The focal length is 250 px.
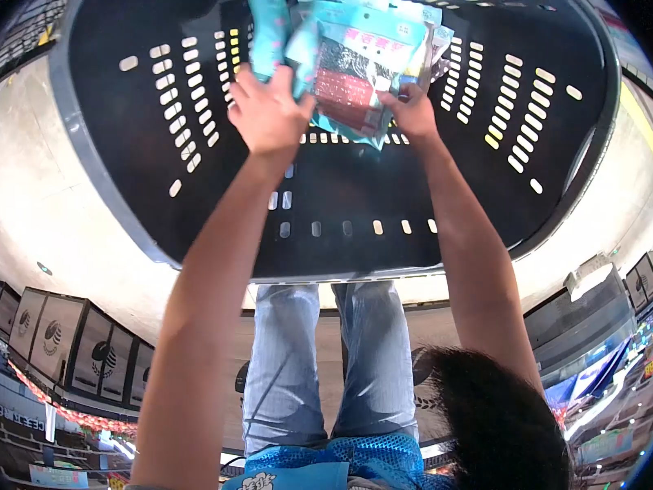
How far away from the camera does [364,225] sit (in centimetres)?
29.6

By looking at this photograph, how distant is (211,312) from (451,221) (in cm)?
22.8

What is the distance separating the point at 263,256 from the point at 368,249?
0.383ft

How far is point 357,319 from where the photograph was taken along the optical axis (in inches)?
17.00

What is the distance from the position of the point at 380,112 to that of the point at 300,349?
1.223ft

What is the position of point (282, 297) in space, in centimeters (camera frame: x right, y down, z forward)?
(-7.0, 8.4, 39.0)

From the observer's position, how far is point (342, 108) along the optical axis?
33.6cm

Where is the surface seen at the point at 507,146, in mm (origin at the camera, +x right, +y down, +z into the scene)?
(272, -150, 282)

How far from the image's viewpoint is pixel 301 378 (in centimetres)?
35.0

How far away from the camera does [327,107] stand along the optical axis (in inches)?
13.85

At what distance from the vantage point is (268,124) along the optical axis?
22.5 cm

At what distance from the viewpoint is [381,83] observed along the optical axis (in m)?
0.284

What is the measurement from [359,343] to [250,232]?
293 mm

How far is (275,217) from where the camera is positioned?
0.300 metres

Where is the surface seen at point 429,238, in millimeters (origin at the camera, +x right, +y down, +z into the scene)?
(126, -9, 289)

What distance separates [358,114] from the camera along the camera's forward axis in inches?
12.97
